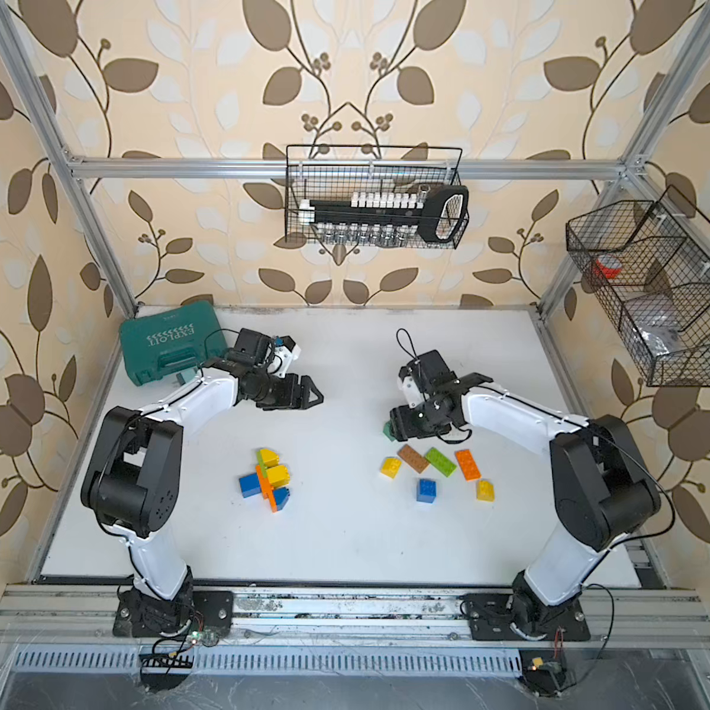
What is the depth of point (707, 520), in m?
0.763
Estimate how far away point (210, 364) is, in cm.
70.0
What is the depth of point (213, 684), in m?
0.692
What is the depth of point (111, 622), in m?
0.745
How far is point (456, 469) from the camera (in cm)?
92.9
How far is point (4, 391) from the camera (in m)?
0.779
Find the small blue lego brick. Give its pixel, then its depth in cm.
(250, 485), 88.7 cm
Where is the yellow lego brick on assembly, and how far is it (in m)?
(278, 475), 0.896 m
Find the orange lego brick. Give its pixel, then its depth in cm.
(268, 490), 87.4 cm
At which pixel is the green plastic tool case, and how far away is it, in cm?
(157, 347), 108.9 cm
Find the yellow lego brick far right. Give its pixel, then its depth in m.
(485, 490), 0.872 m
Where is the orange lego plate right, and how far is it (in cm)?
(470, 470), 92.2 cm
